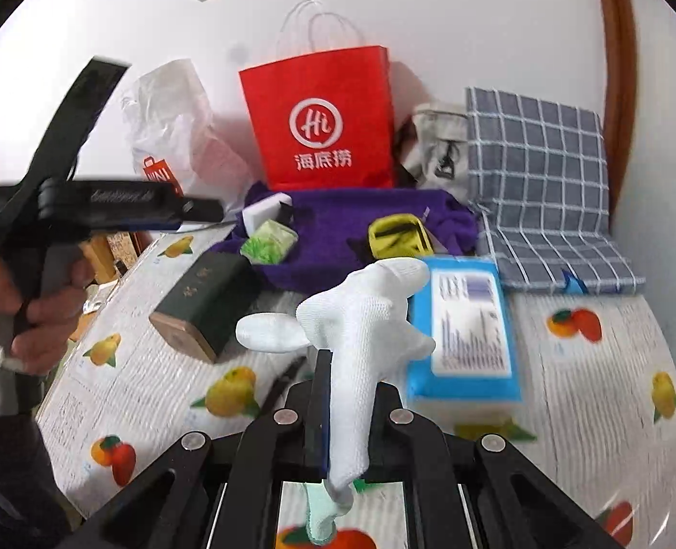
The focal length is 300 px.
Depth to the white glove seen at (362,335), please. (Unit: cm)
9.9 cm
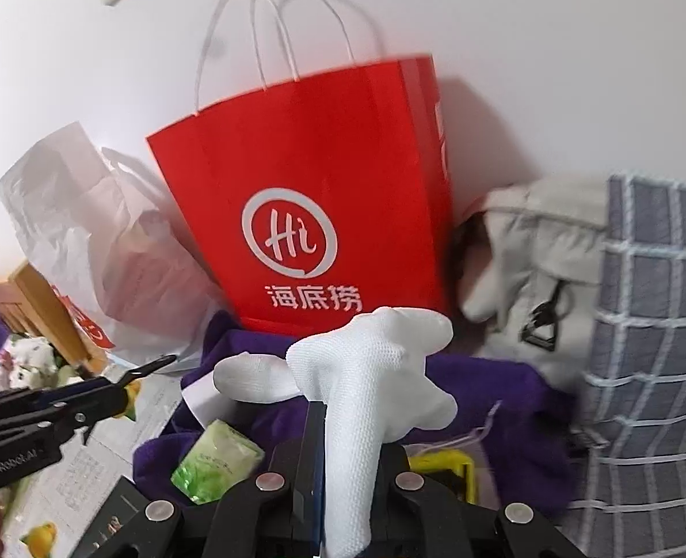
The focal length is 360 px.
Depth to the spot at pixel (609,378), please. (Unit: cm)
17.2 cm
